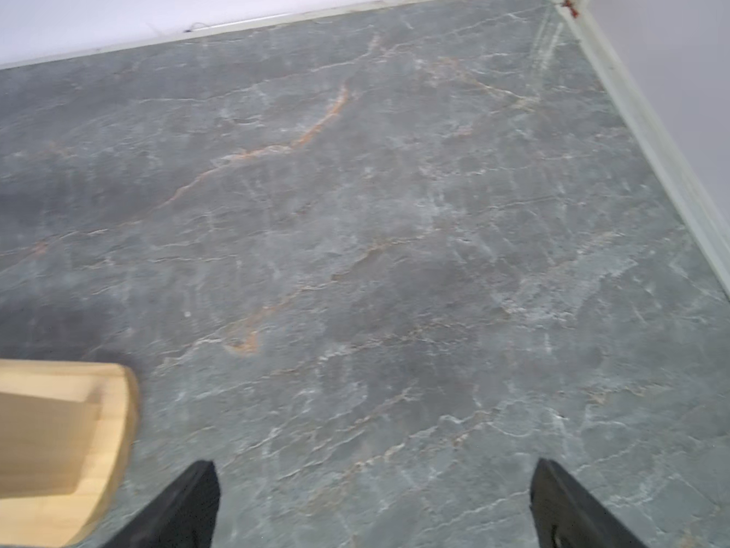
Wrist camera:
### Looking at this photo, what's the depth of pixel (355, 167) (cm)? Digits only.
29.1

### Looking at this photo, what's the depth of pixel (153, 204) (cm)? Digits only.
28.8

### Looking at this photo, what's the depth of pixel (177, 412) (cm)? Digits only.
22.2

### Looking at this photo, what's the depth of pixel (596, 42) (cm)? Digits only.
33.6

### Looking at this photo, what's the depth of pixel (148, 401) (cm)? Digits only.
22.5

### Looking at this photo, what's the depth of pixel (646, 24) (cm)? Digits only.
32.7

